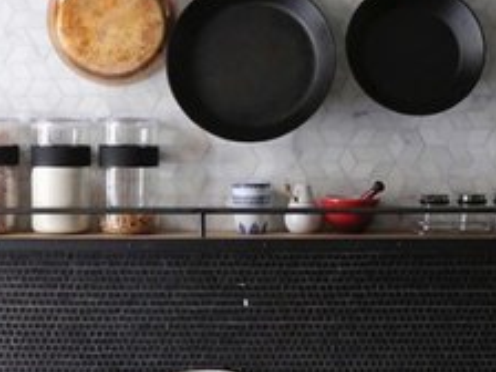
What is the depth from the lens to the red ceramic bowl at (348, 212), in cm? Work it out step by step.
Opposite edges: (319, 208), (376, 209)
True size across the view ≈ 11.2 cm
Size in the image = sqrt((376 - 319)^2 + (209 - 208)^2) = 57 px
Focal length ≈ 1500 px
Distance from the camera = focal length * true size / size in the image = 1500 * 11.2 / 57 = 294.7 cm
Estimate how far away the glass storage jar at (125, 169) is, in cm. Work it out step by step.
Opposite edges: (129, 118), (129, 235)
True size across the view ≈ 23.6 cm
Size in the image = 235 - 118 = 117 px
Distance from the camera = focal length * true size / size in the image = 1500 * 23.6 / 117 = 302.6 cm
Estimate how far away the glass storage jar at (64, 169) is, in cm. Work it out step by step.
Opposite edges: (61, 118), (61, 234)
True size across the view ≈ 23.1 cm
Size in the image = 234 - 118 = 116 px
Distance from the camera = focal length * true size / size in the image = 1500 * 23.1 / 116 = 298.7 cm
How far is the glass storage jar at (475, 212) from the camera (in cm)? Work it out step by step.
Opposite edges: (473, 192), (473, 231)
True size across the view ≈ 7.8 cm
Size in the image = 231 - 192 = 39 px
Distance from the camera = focal length * true size / size in the image = 1500 * 7.8 / 39 = 300.0 cm
